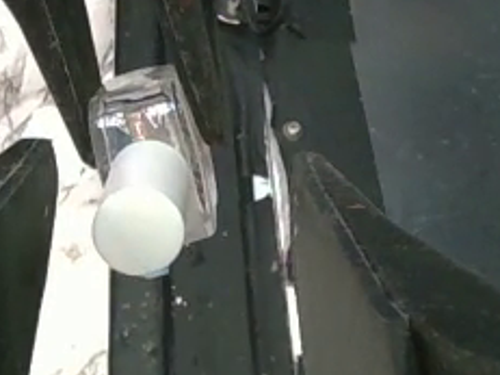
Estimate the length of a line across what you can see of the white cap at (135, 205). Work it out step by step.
Real size ~ 1.4 cm
Opposite edges: (104, 195), (184, 222)
Apparent size = sqrt((184 - 104)**2 + (222 - 195)**2) = 84 px
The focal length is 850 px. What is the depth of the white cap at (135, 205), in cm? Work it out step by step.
Depth = focal length * real size / apparent size = 850 * 1.4 / 84 = 14.2 cm
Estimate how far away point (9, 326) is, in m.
0.12
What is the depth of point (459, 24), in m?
0.57
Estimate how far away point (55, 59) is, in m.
0.17
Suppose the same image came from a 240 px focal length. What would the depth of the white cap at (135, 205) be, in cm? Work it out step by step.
Depth = focal length * real size / apparent size = 240 * 1.4 / 84 = 4.0 cm
